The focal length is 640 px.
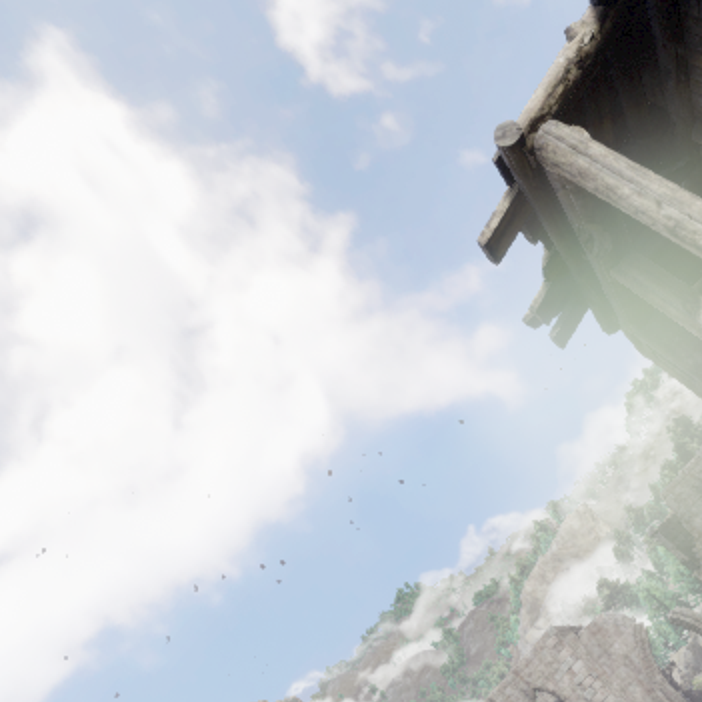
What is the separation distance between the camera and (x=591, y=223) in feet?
23.0

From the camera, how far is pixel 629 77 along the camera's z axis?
732cm

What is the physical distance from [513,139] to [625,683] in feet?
106

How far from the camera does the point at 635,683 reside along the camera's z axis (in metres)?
29.5

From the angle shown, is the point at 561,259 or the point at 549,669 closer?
the point at 561,259

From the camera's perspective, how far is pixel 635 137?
824cm

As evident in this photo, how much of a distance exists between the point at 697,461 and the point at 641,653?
10217mm

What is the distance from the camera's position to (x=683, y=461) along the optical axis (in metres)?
72.7

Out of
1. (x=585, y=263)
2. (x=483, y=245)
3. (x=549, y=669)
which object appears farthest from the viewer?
(x=549, y=669)

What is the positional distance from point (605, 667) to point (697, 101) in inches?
1228

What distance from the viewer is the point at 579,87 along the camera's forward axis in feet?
21.5

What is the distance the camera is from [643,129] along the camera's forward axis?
8.07 m

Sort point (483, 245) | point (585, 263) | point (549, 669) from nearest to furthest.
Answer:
point (483, 245) < point (585, 263) < point (549, 669)

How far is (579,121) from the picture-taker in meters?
7.38

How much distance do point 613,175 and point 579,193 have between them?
32.0 inches

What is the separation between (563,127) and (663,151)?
393 cm

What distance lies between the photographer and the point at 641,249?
9.95 m

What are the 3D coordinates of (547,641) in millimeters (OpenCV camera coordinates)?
(10511, 15381, 32134)

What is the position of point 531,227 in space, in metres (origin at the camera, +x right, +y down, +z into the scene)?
(2.22, -1.49, 7.56)

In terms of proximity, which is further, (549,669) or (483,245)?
(549,669)

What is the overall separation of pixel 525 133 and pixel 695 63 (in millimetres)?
2411

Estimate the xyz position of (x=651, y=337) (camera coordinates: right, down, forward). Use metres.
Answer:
(4.70, -0.22, 9.40)
